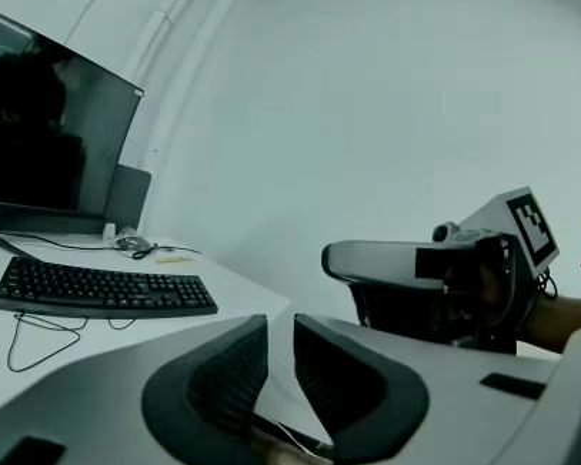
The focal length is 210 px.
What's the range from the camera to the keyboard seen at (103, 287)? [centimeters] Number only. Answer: 33.8
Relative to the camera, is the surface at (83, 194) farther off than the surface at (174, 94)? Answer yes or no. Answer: No
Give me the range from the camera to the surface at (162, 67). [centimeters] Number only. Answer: 62.1
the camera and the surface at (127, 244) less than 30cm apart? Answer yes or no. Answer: No
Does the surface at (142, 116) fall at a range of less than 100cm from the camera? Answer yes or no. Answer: Yes
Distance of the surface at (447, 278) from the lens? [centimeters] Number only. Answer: 12.2
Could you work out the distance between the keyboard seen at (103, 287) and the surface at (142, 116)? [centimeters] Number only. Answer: 67.0
